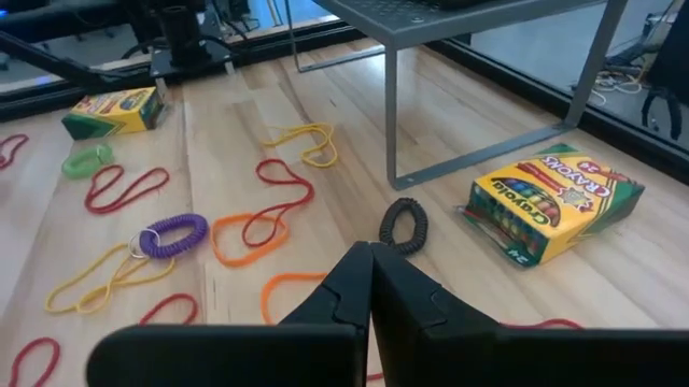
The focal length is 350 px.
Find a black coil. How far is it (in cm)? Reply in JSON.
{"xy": [410, 248], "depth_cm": 25.3}
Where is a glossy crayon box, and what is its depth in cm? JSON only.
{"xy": [546, 202], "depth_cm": 24.7}
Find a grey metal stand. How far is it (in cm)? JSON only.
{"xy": [369, 54], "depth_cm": 56.2}
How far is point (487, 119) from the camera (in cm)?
38.7
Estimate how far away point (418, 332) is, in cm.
6.1
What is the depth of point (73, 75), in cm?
50.5
